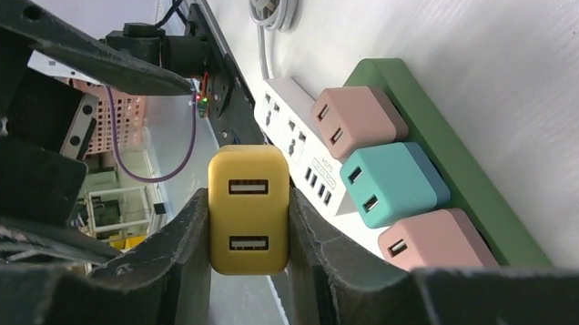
<question>To put a marker next to the socket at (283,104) on the side farthest from the teal plug, should it go on the right or left of the socket in the photo?</question>
<answer>Left</answer>
<question>After turning the image a quarter turn clockwise, would the socket sit above or below the teal plug?</question>
<answer>Above</answer>
<question>Under the rule 'ignore the socket unless it is the nearer of it and the teal plug to the lens', is the socket ignored?</question>
<answer>Yes</answer>
